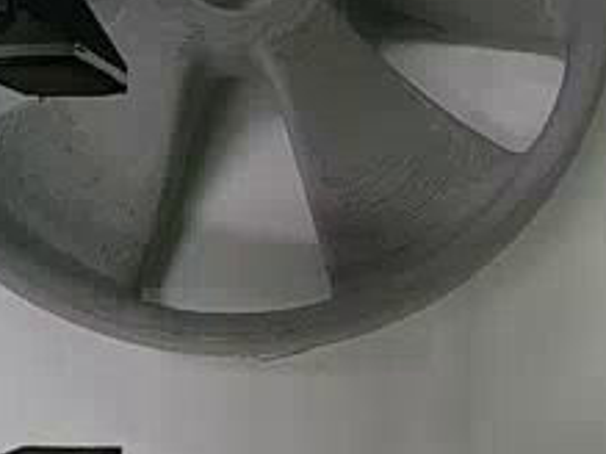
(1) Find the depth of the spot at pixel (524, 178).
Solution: 213 mm.
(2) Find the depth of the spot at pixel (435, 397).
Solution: 247 mm.
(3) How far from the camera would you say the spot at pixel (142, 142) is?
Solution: 256 mm.
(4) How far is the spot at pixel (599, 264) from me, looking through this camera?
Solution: 247 mm.
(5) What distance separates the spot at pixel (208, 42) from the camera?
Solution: 252 mm.
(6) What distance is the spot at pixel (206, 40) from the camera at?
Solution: 252 mm.
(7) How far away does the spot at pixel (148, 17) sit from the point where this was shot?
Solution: 253 mm.
